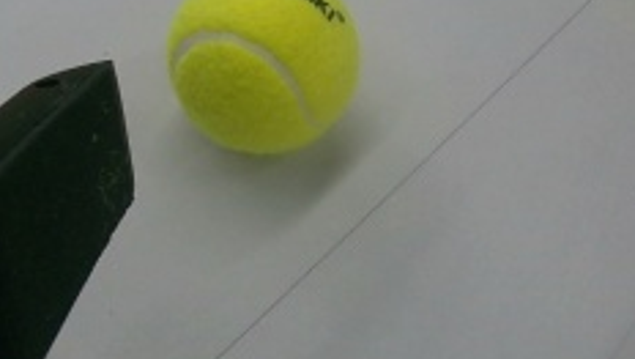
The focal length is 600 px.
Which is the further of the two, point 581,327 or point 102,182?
point 581,327

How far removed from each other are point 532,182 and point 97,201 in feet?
0.576

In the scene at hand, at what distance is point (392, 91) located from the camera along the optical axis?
0.788 ft

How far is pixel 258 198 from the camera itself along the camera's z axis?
0.707ft

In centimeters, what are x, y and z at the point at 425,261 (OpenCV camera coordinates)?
(3.8, 2.8, 20.6)

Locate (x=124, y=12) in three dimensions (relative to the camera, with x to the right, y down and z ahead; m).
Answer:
(-0.083, -0.072, 0.256)

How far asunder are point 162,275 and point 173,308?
0.012 meters

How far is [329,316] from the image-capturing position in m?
0.196

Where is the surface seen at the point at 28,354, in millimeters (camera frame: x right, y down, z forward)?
(-34, 21, 74)

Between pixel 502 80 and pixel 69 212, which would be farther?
pixel 502 80

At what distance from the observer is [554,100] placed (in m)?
0.241

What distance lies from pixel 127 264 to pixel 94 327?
0.022 meters

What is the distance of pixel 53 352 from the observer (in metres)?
0.188

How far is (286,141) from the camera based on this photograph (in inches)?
7.73

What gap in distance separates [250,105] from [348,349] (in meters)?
0.082

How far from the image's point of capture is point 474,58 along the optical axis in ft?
0.821

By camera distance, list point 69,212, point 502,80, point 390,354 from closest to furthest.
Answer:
point 69,212, point 390,354, point 502,80

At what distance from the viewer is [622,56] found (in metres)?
0.254

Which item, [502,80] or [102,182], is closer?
[102,182]

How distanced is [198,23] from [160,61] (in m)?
0.069

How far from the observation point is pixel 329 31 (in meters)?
0.186

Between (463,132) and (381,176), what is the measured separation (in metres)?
0.039

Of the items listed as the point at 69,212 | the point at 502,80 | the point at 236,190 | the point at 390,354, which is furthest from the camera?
the point at 502,80
